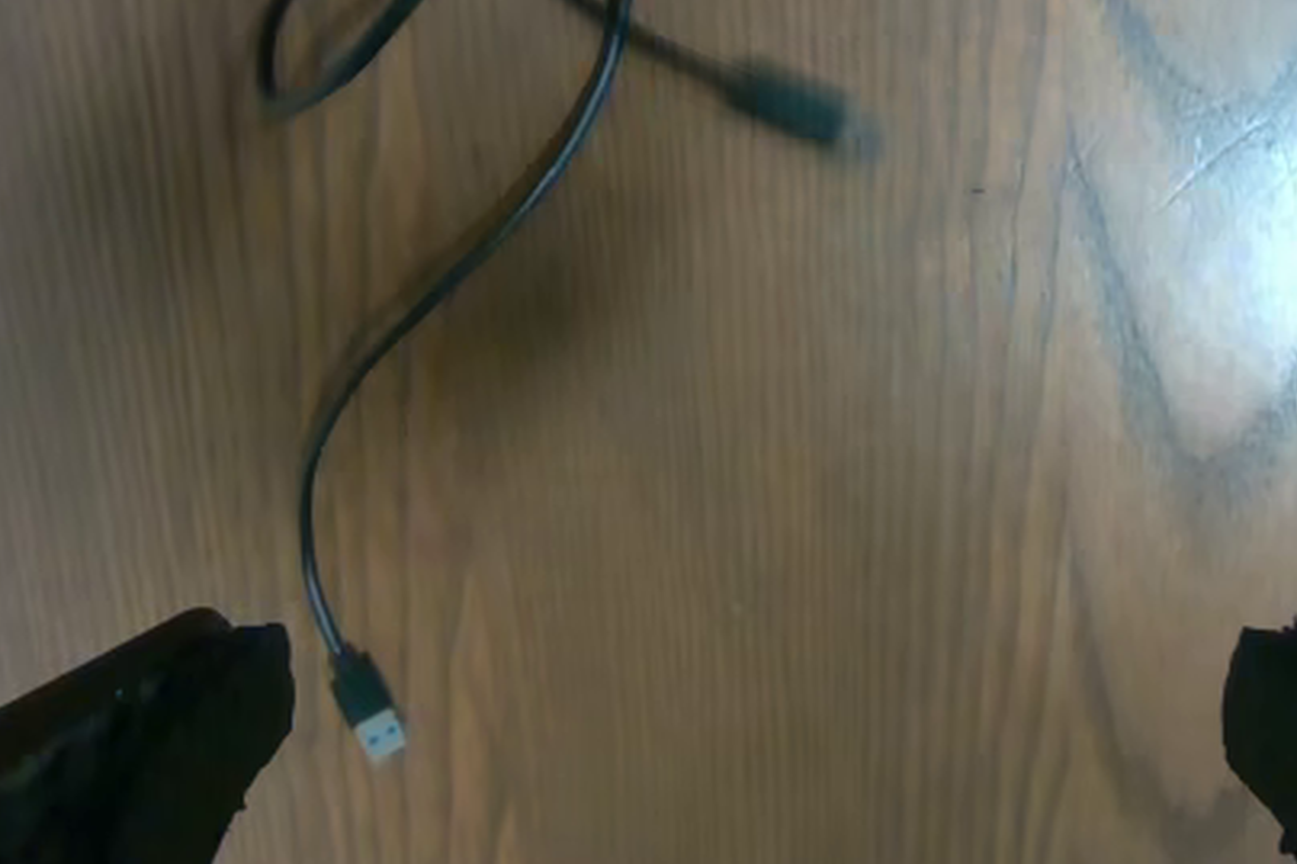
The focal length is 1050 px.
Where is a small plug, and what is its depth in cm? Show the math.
Pixel: (361, 692)
Opposite edges: (340, 652), (390, 753)
Span in the image = √((390 − 340)² + (753 − 652)²) = 113 px
Actual span ≈ 3.9 cm
Depth = focal length × actual span ÷ span in the image = 1050 × 3.9 ÷ 113 = 36.2 cm
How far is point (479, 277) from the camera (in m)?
0.308
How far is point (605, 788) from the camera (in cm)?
34.1
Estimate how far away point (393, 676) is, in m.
0.344
